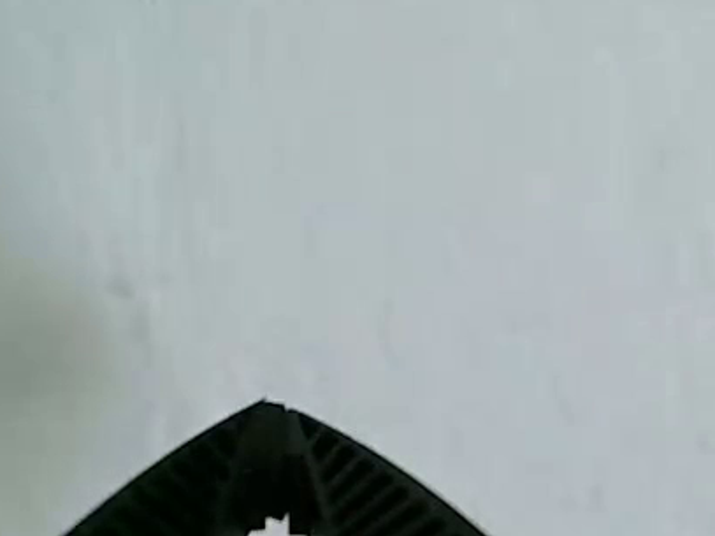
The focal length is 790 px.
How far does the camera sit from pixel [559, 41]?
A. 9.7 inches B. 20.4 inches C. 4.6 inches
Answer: A
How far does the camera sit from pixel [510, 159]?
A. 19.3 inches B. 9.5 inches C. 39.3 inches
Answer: B
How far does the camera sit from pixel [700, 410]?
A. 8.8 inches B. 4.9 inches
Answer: A
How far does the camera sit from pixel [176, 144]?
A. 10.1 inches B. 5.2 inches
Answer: A
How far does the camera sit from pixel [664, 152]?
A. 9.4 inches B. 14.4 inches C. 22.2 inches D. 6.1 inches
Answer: A
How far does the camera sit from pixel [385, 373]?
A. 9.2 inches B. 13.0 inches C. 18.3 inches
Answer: A
